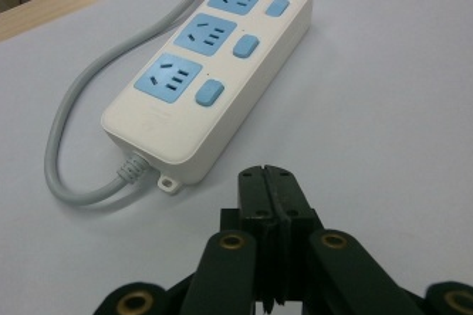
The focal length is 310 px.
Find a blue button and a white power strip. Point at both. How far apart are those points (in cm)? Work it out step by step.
Blue button: pixel (208, 94), depth: about 18.0 cm
White power strip: pixel (175, 117), depth: about 17.9 cm
Gap across the image: about 2.3 cm
Depth gap = 18.0 - 17.9 = 0.1 cm
Straight-line distance = sqrt(gap across the image^2 + depth gap^2) = sqrt(2.3^2 + 0.1^2) = 2.3 cm
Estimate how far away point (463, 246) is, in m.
0.153
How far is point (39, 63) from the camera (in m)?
0.268
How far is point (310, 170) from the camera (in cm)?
18.3
